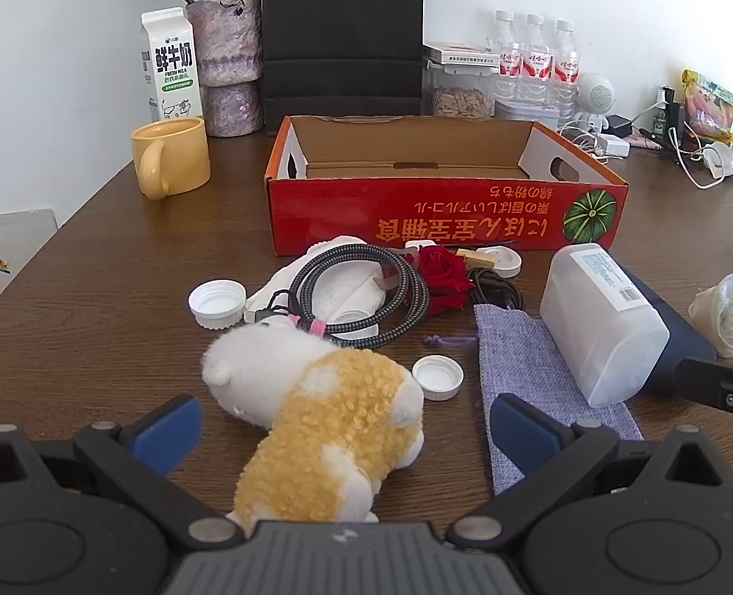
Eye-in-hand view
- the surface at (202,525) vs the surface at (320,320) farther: the surface at (320,320)
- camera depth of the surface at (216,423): 0.238m
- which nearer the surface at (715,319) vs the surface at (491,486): the surface at (491,486)
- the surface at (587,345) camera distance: 0.236m
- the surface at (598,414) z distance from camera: 0.240m
